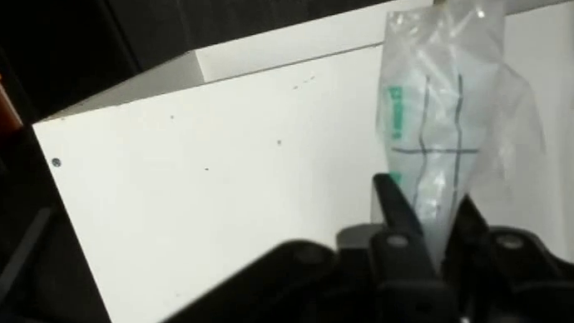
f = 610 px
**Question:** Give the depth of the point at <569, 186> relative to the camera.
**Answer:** 382 mm

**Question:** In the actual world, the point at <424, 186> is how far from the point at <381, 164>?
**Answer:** 265 mm

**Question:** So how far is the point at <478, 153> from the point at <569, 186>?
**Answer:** 275 mm

